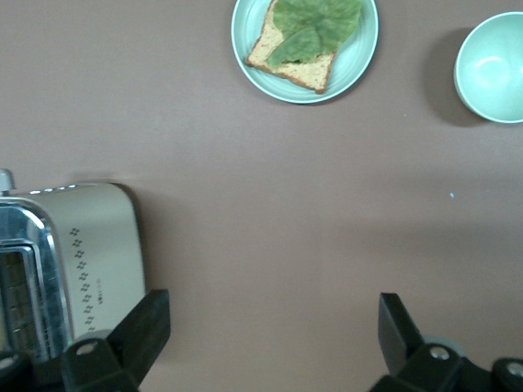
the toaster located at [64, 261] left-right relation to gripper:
Left.
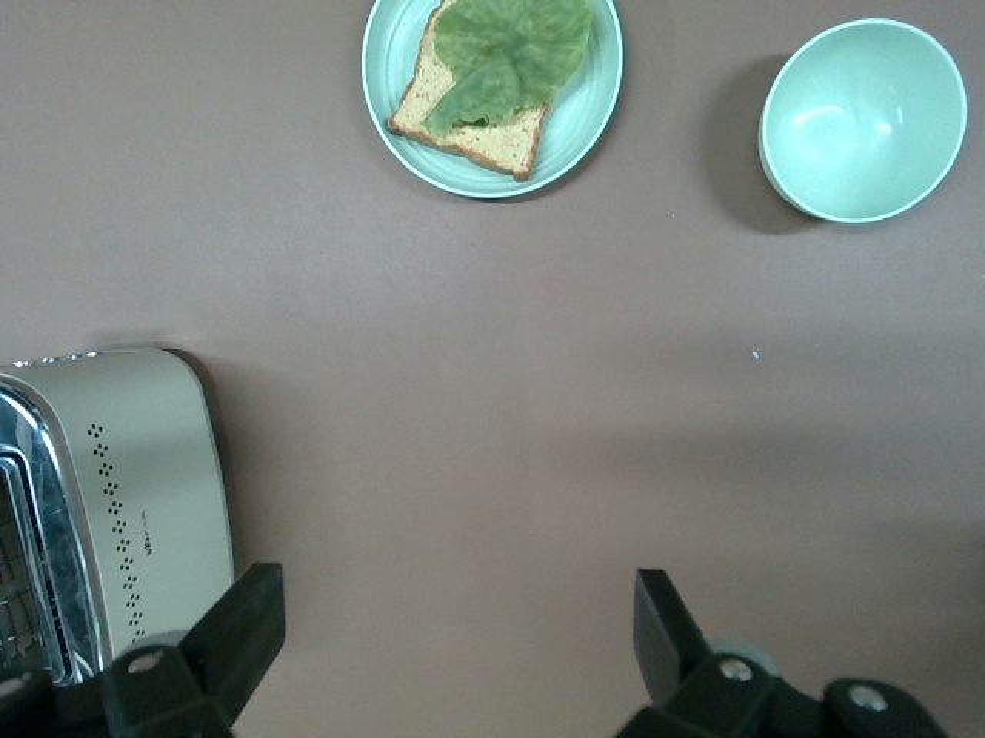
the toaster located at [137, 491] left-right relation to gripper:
Left.
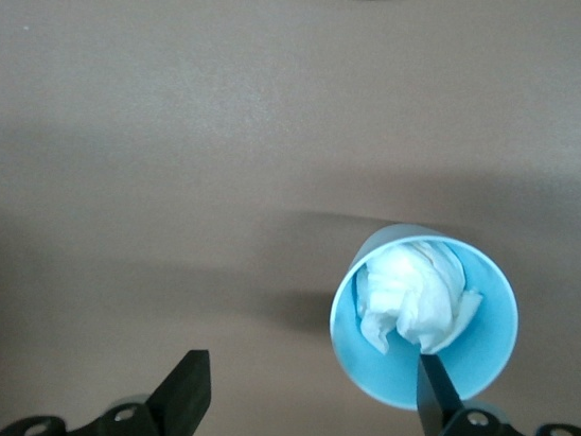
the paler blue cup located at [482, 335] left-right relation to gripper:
Right.
